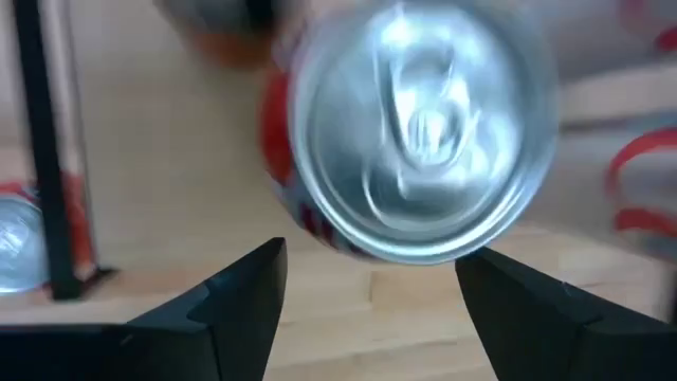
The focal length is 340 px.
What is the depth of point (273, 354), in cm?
35.8
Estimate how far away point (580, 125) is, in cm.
17.5
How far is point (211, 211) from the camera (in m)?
0.178
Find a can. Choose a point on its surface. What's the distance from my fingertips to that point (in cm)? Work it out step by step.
Where the fingertips would meet: at (373, 253), depth: about 11.0 cm
Can: at (605, 200), depth: about 14.4 cm
Forward = object depth - fingertip depth = 14.4 - 11.0 = 3.4 cm
Right of the fingertips: about 10.3 cm
Down from the fingertips: about -1.6 cm
Total distance = sqrt(forward^2 + right^2 + down^2) = sqrt(3.4^2 + 10.3^2 + (-1.6)^2) = 11.0 cm
